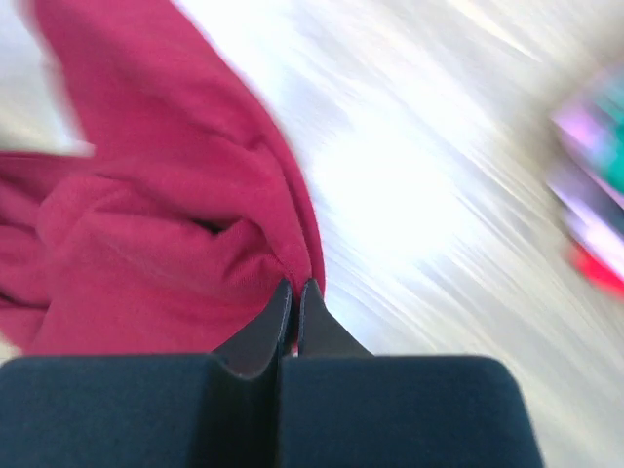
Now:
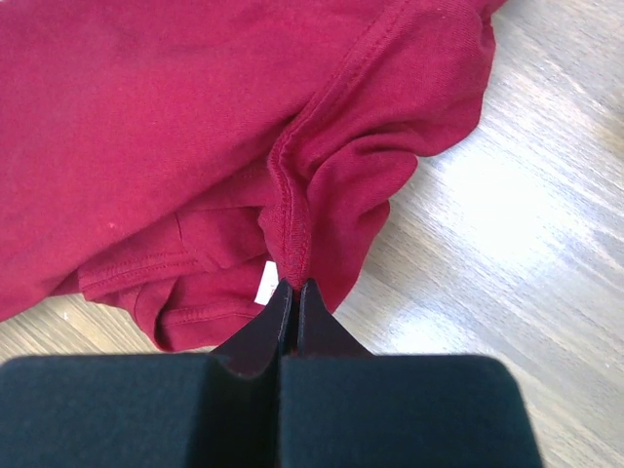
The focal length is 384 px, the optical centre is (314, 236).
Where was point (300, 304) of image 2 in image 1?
on the gripper
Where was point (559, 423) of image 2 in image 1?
[483, 345]
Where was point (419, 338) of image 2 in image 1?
[402, 289]
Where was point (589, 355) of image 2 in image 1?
[506, 299]
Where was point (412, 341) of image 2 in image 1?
[397, 291]
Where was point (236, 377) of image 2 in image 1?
on the gripper
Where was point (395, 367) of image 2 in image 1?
on the gripper
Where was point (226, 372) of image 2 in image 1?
on the gripper
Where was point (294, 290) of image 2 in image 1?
on the gripper
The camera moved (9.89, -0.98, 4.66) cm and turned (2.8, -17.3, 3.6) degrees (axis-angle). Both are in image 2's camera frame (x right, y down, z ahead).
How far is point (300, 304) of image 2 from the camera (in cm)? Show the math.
Same point in image 1: it moves with the camera, so can't triangulate
Estimated depth ~ 11.6 cm
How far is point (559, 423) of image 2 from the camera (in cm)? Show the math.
Same point in image 1: (483, 345)
Lens distortion: small
Without the rotation = (483, 345) rotated by (-2.8, 17.3, -3.6) degrees = (663, 375)
Disparity in x = 663 - 559 = 104 px
Pixels from centre = 663 - 314 = 349 px
Depth = (focal length * move right - pixels from centre * move ahead) / disparity = (384 * 9.89 - 349 * 4.66) / 104 = (3797.76 - 1626.34) / 104 = 2171.42 / 104 = 20.9 cm
